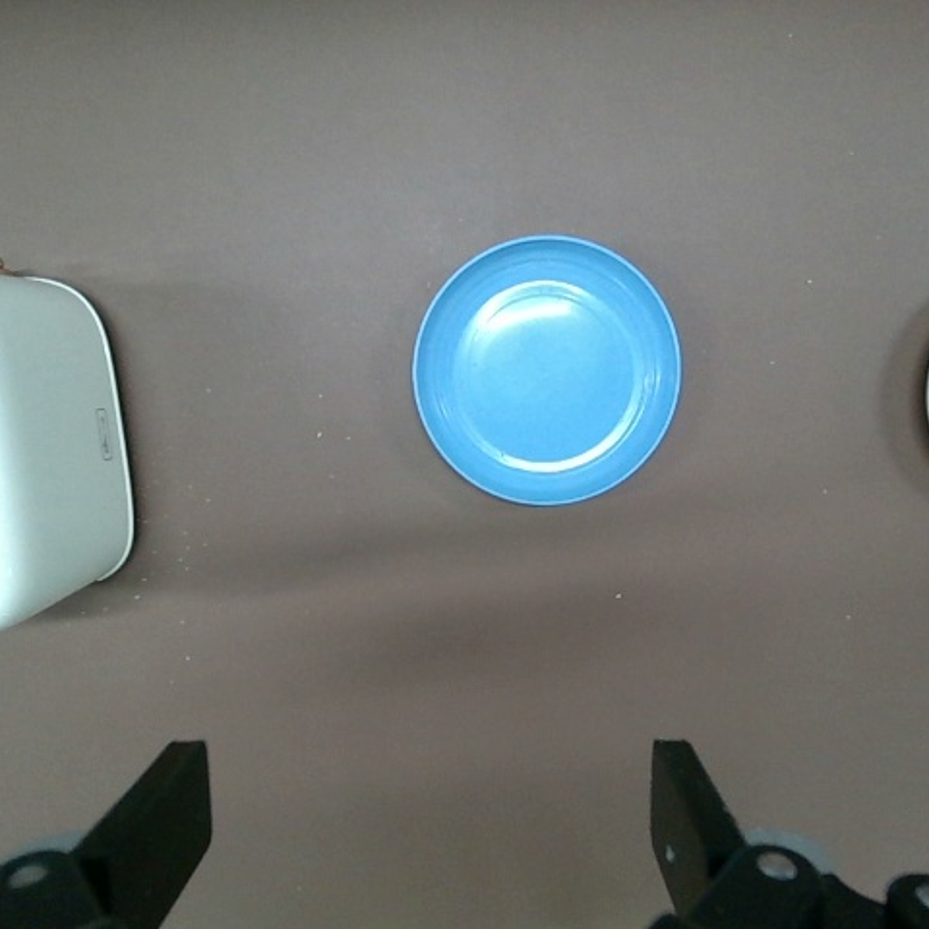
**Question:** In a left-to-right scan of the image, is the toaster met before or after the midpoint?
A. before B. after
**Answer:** A.

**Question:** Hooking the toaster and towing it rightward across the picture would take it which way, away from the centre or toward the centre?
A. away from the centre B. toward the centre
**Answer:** B.

